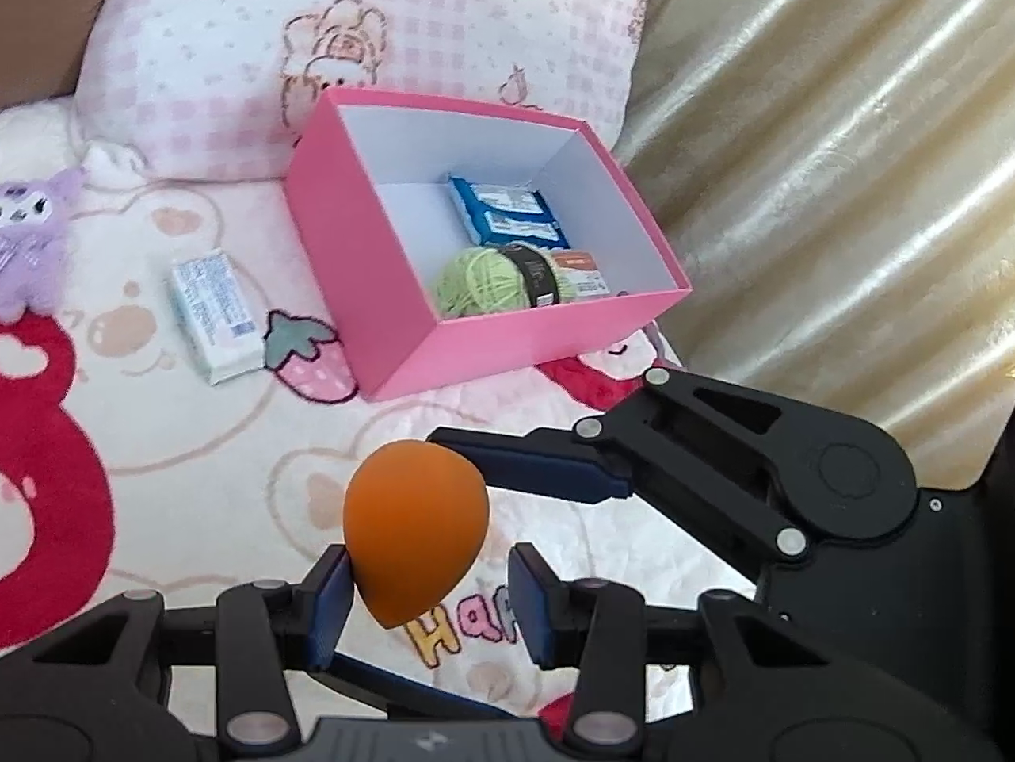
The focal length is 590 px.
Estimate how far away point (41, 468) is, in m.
0.29
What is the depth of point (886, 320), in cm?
60.2
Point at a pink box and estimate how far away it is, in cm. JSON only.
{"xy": [380, 235], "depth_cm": 34.6}
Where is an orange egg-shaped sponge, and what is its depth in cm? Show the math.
Location: (415, 503)
Edge pixels: (346, 547), (488, 510)
Span in pixels = sqrt((488 - 346)**2 + (547 - 510)**2) = 147 px
Actual span ~ 3.6 cm
Distance from the camera = focal length * actual span / span in pixels = 590 * 3.6 / 147 = 14.4 cm
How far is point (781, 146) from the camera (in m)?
0.66
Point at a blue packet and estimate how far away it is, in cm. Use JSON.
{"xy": [499, 213], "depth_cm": 52.9}
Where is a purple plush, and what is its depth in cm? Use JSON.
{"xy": [15, 224], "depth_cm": 29.3}
